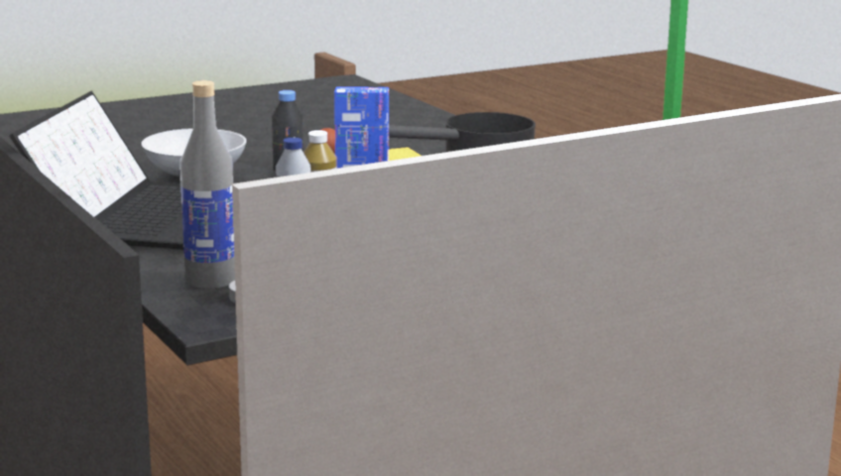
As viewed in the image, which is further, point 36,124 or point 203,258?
point 36,124

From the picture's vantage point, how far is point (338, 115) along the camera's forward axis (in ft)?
8.137

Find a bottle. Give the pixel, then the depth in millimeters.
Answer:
(286, 124), 2662 millimeters

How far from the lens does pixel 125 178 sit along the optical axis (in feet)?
8.241

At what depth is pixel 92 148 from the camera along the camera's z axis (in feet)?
8.068

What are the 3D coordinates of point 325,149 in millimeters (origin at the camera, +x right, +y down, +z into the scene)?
(-160, -150, 2403)

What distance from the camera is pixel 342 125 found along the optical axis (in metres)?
2.486

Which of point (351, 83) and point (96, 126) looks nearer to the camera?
point (96, 126)

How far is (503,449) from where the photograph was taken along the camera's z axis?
1944 millimetres

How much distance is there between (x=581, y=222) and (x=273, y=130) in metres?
0.942

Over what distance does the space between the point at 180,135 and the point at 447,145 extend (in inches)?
20.51

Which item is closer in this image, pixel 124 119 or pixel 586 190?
pixel 586 190

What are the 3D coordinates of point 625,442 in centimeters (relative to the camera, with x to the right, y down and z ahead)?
(29.7, 29.7, 206.0)

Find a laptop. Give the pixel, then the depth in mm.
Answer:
(103, 174), 2451 mm

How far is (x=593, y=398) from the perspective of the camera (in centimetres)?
200.3

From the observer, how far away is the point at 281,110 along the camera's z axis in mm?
2664

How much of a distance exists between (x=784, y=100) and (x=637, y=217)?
5540 millimetres

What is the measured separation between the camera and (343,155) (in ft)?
8.212

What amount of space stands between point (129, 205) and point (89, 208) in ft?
0.317
